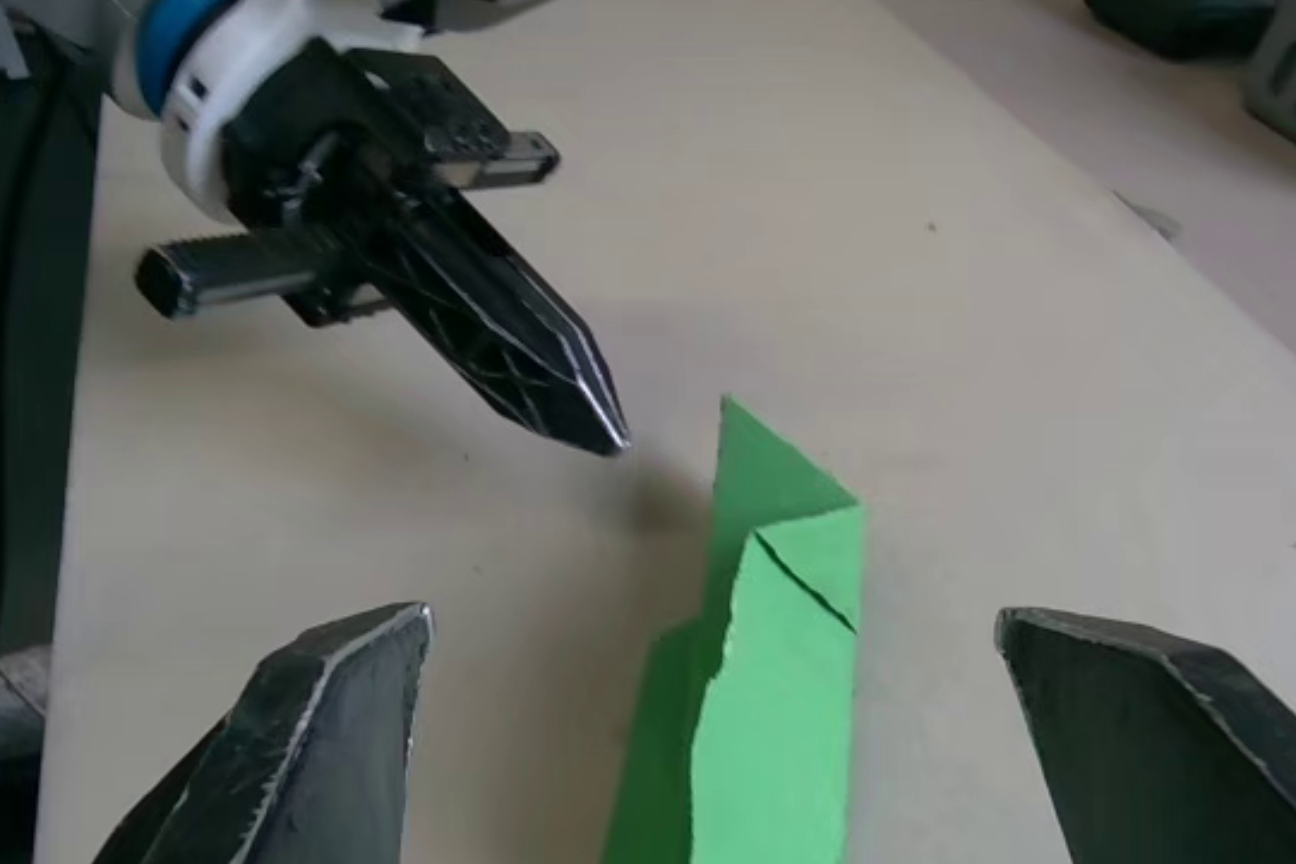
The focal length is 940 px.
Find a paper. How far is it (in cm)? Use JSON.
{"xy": [721, 862], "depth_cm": 15.6}
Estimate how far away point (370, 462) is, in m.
0.242
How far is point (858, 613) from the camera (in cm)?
20.5
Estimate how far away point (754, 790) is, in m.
0.166
